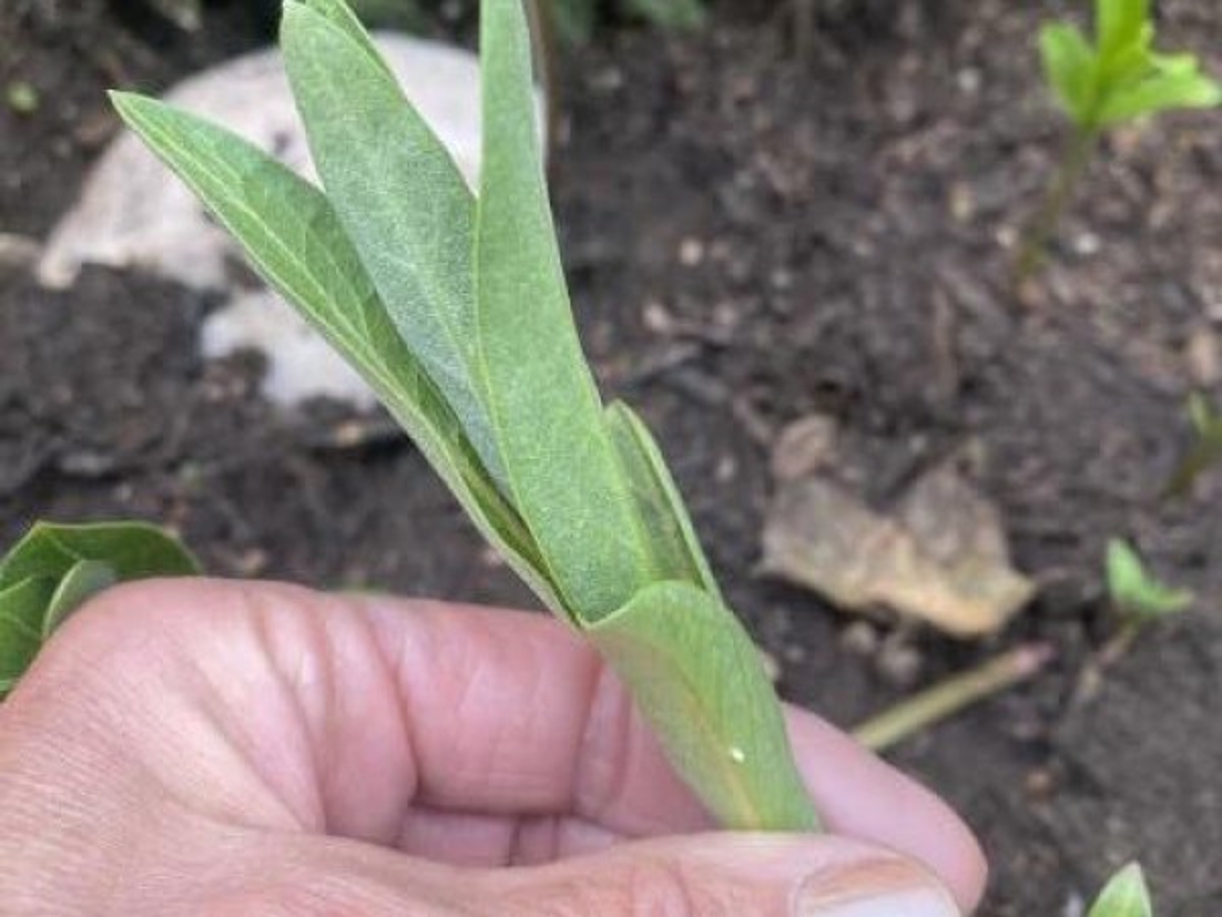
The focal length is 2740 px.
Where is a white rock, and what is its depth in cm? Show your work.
Position in the image: (202, 247)
Endpoints: (47, 284), (475, 60)
Apparent size = sqrt((475 - 47)^2 + (284 - 60)^2) = 483 px
Physical size: about 10.8 cm
Depth = focal length * physical size / apparent size = 2740 * 10.8 / 483 = 61.3 cm
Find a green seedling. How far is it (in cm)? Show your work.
Position in the image: (1131, 610)
Endpoints: (1082, 702), (1145, 565)
Apparent size = sqrt((1145 - 1082)^2 + (702 - 565)^2) = 151 px
Physical size: about 3.0 cm
Depth = focal length * physical size / apparent size = 2740 * 3.0 / 151 = 54.4 cm
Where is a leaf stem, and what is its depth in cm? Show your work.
Position in the image: (952, 697)
Endpoints: (858, 740), (1051, 649)
Apparent size = sqrt((1051 - 858)^2 + (740 - 649)^2) = 213 px
Physical size: about 4.4 cm
Depth = focal length * physical size / apparent size = 2740 * 4.4 / 213 = 56.6 cm
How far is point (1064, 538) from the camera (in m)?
0.580
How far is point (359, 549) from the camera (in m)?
0.585
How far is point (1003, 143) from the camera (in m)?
0.634
